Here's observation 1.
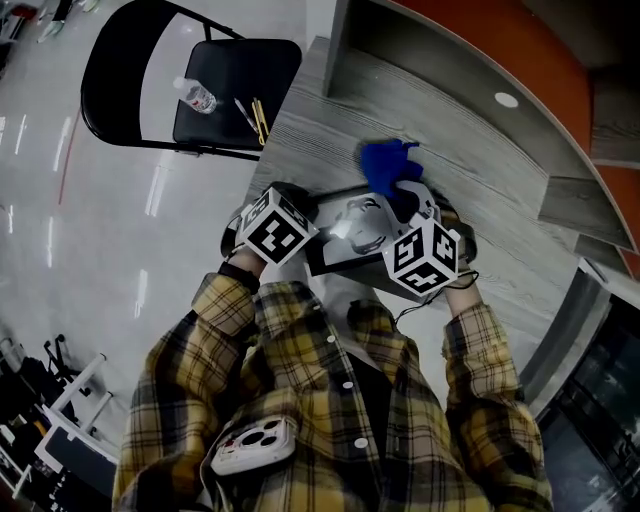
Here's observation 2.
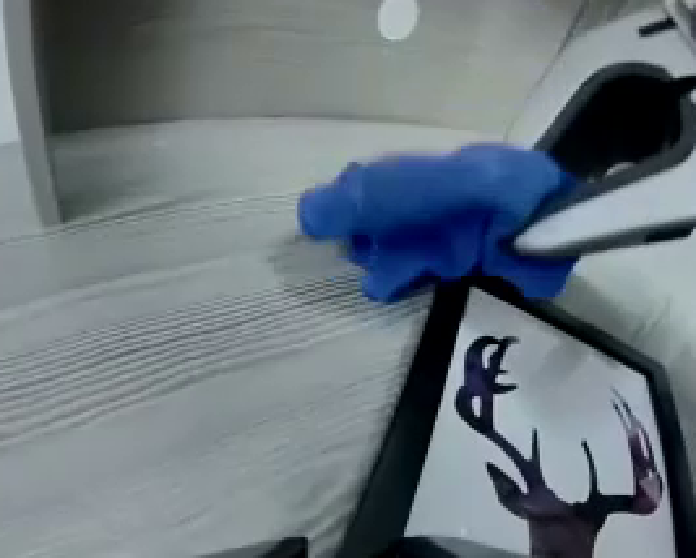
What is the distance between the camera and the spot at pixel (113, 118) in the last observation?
The camera depth at the spot at pixel (113, 118) in the last observation is 11.3 inches.
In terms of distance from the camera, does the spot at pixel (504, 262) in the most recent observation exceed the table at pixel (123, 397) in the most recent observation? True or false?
True
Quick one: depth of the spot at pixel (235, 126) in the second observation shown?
The camera sees the spot at pixel (235, 126) in the second observation shown at a depth of 13.1 inches.
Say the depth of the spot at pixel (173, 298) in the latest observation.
The spot at pixel (173, 298) in the latest observation sits 6.5 inches from the camera.
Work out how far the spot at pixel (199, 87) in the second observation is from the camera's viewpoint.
The camera depth at the spot at pixel (199, 87) in the second observation is 12.4 inches.
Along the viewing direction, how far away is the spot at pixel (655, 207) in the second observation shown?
The distance from the camera to the spot at pixel (655, 207) in the second observation shown is 5.0 inches.
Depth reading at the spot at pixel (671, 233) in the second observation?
From the lens, the spot at pixel (671, 233) in the second observation is about 5.0 inches away.
